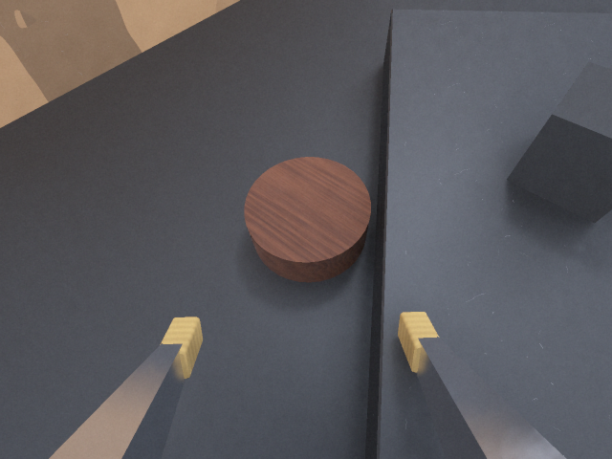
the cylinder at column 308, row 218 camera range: 6.3 inches
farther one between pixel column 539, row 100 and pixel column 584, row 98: pixel column 539, row 100
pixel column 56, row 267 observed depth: 7.1 inches
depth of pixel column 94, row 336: 6.3 inches
